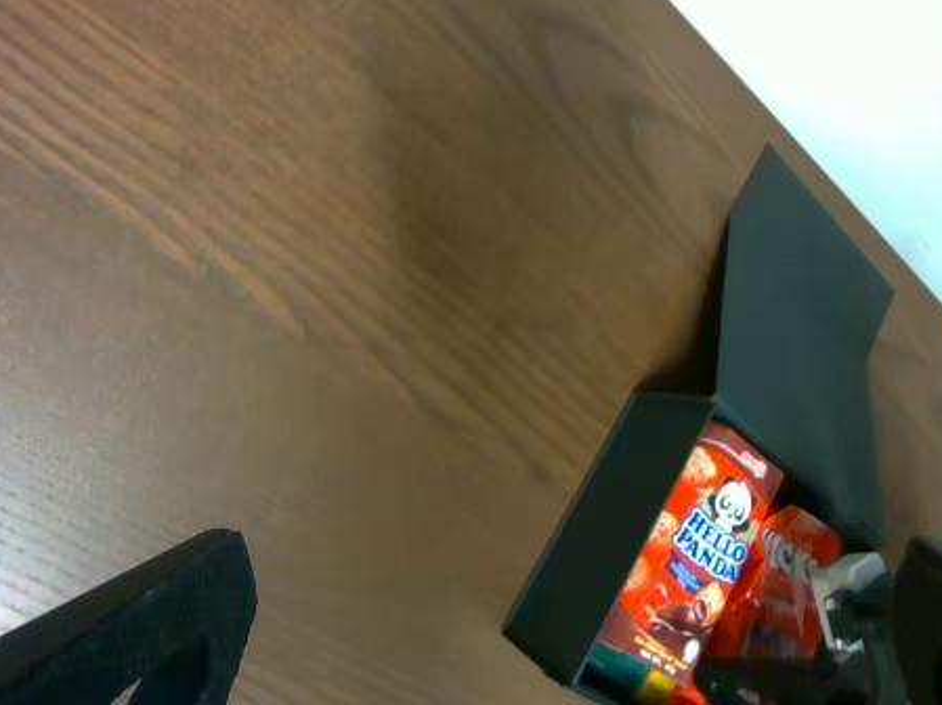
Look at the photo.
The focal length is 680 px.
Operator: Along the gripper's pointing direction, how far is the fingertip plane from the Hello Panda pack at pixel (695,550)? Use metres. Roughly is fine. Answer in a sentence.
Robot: Depth-wise, along the approach, the Hello Panda pack at pixel (695,550) lies in front of the fingers by 0.23 m.
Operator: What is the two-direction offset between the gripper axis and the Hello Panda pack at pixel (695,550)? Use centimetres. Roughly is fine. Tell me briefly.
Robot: Move the gripper 7 cm right and 22 cm down.
